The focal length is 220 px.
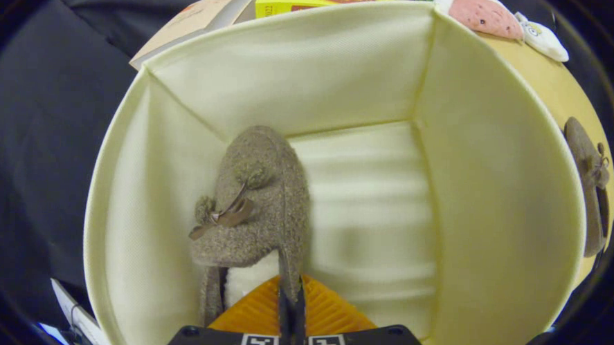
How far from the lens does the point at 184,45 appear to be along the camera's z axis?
0.324 ft

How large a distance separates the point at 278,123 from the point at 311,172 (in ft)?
0.186

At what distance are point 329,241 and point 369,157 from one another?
0.090 metres

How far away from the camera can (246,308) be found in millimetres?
88

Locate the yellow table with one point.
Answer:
(562, 88)

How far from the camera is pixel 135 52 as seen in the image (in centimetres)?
49.9

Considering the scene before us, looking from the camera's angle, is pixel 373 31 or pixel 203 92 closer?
pixel 373 31

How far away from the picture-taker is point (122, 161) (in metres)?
0.093

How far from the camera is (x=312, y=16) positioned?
9.2 cm

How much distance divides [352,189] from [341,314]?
0.390 ft

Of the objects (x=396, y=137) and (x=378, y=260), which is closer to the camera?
(x=378, y=260)

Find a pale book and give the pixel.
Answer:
[195,21]

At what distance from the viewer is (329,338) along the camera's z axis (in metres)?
0.059

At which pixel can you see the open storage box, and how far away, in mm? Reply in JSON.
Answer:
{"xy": [140, 215], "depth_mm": 101}

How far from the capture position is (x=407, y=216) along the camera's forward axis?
16.5cm

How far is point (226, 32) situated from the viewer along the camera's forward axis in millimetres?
96

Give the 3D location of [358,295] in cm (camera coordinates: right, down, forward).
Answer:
(4.1, 10.9, 14.5)

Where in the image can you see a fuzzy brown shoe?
[257,202]

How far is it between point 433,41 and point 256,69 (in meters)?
0.121

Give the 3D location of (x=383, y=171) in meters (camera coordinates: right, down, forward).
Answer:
(0.066, -0.002, 0.186)

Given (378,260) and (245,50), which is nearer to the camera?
(245,50)
